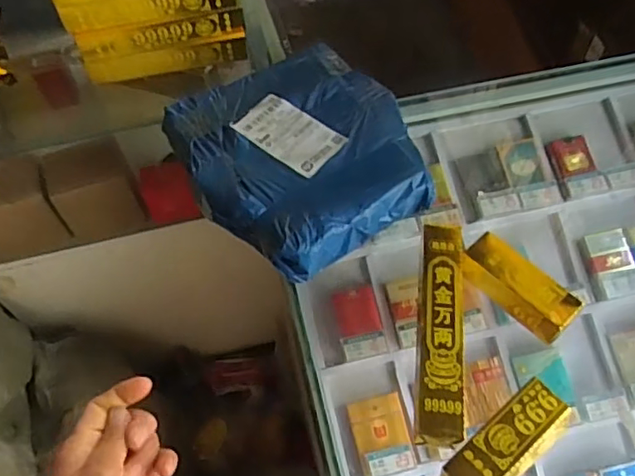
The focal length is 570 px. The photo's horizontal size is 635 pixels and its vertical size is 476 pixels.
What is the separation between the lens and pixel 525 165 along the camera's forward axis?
2.558 ft

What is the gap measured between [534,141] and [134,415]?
0.636 m

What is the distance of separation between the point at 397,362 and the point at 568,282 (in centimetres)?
25.3

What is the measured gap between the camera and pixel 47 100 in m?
1.072

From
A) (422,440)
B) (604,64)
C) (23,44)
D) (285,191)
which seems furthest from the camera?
(23,44)

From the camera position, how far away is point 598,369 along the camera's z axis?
0.725 m

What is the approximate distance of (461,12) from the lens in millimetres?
2064

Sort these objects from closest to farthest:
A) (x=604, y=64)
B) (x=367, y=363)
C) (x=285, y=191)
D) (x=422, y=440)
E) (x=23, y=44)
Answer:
1. (x=422, y=440)
2. (x=285, y=191)
3. (x=367, y=363)
4. (x=604, y=64)
5. (x=23, y=44)

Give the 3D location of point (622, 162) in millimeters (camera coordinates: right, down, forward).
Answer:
(423, -104, 789)

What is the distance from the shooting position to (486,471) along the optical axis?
491 millimetres

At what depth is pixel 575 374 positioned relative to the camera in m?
0.720

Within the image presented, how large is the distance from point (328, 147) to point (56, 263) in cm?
78.7

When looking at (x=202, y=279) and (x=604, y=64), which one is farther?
(x=202, y=279)

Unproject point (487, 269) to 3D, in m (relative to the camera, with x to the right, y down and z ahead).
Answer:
(0.184, 0.034, 0.616)

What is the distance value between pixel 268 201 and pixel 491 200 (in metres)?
0.316

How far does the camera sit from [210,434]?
4.049ft

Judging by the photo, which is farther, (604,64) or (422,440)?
(604,64)

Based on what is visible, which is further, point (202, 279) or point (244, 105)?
point (202, 279)

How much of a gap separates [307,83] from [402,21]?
1784 millimetres

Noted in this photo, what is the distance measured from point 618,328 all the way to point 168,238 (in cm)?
96.1

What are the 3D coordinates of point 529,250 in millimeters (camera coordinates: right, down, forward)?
(280, 16, 748)

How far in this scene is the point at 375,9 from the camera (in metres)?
2.357

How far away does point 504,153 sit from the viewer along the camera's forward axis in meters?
0.787
